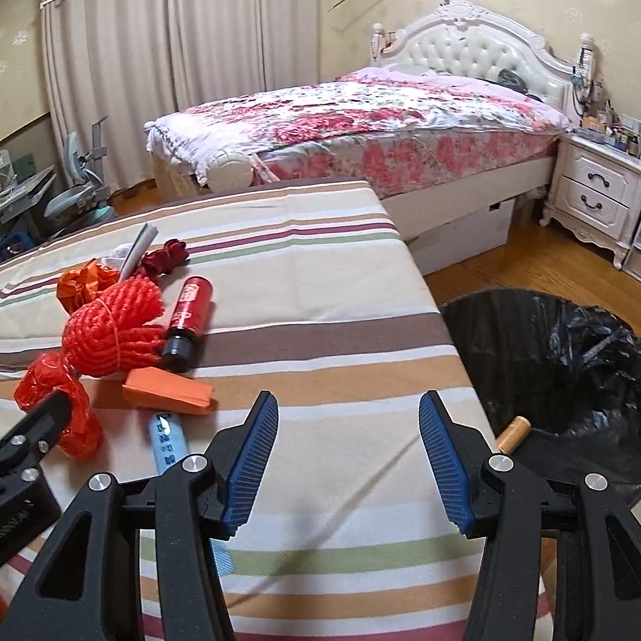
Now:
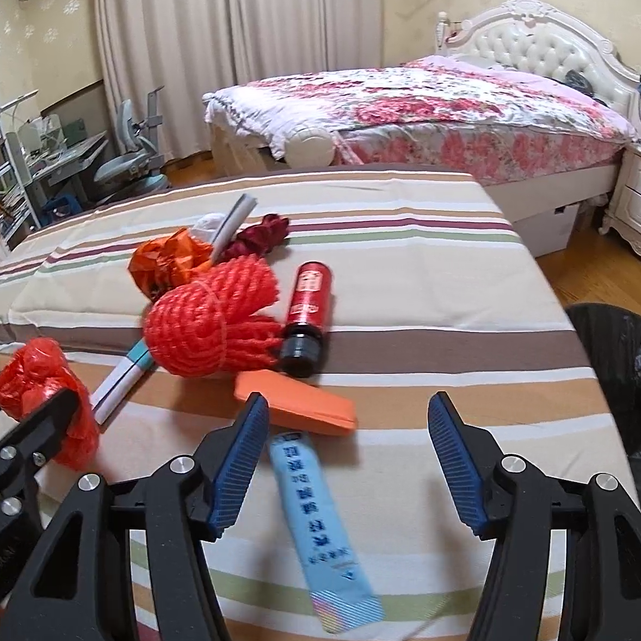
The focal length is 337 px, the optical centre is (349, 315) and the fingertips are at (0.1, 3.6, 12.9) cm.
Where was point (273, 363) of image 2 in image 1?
[157, 361]
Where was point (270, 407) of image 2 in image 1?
[143, 392]
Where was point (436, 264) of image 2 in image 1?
[306, 268]
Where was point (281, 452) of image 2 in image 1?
[155, 429]
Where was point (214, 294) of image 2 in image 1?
[107, 307]
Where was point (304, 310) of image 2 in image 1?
[182, 316]
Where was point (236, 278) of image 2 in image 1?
[125, 294]
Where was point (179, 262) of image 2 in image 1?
[88, 287]
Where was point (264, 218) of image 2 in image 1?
[165, 243]
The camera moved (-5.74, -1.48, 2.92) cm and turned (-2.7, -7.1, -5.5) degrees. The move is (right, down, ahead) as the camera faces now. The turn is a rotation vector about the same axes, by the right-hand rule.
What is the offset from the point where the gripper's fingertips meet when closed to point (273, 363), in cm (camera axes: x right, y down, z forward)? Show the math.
Match in image 1: (157, 361)
Lens distortion: too large to triangulate
Depth by eye ≈ 16.3 cm
Right of the camera = (x - centre x) * depth / focal length = (273 - 349) * 16.3 / 337 = -3.7 cm
Down from the camera = (y - centre y) * depth / focal length = (363 - 315) * 16.3 / 337 = 2.3 cm
Offset = (right, down, depth) - fingertips = (-3.7, 2.3, 16.3) - (0.1, 3.6, 12.9) = (-3.8, -1.3, 3.4) cm
Between the fingers? no
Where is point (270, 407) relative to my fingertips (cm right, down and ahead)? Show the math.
Match in image 1: (143, 392)
Lens distortion: too large to triangulate
Depth by eye ≈ 13.4 cm
Right of the camera ≈ -3.3 cm
Down from the camera ≈ 3.8 cm
Offset = (right, down, depth) - fingertips = (-3.3, 3.8, 13.4) - (0.1, 3.6, 12.9) = (-3.4, 0.2, 0.5) cm
Between the fingers? maybe
